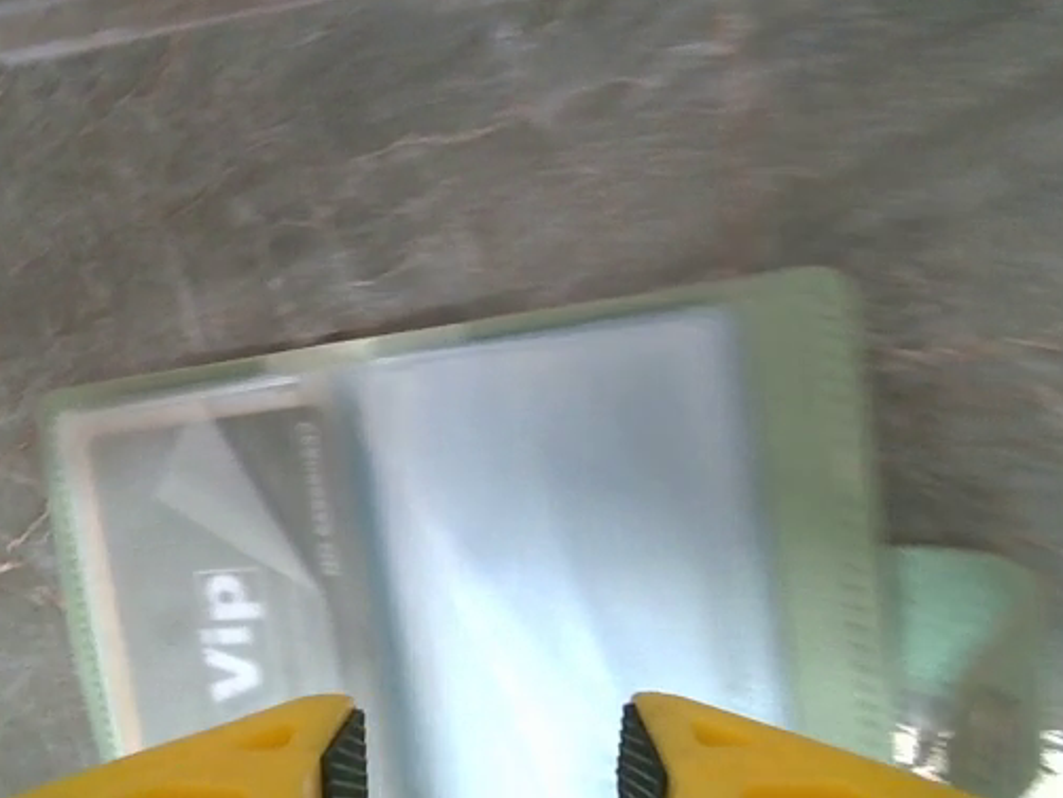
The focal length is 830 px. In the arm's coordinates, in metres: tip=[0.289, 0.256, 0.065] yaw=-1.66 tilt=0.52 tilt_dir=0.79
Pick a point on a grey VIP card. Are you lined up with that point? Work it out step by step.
Grey VIP card: at (206, 583)
Going straight down, the gripper lands at: (606, 599)
Offset right in the picture ≈ -0.077 m
Offset up in the picture ≈ -0.004 m
Picture right, in the arm's axes = (cos(yaw), sin(yaw)) = (cos(-1.66), sin(-1.66)) = (-0.089, -0.996)
Picture up, in the arm's axes = (-sin(yaw), cos(yaw)) = (0.996, -0.089)
Move = offset right × picture right + offset up × picture up = -0.077 × (-0.089, -0.996) + (-0.004) × (0.996, -0.089) = (0.003, 0.077) m
Target = tip + move = (0.289, 0.256) + (0.003, 0.077) = (0.292, 0.333) m
Length of the move = √(0.003² + 0.077²) = 0.077 m
Lined up (within 0.02 m)? 0.077 ≥ 0.02, so no
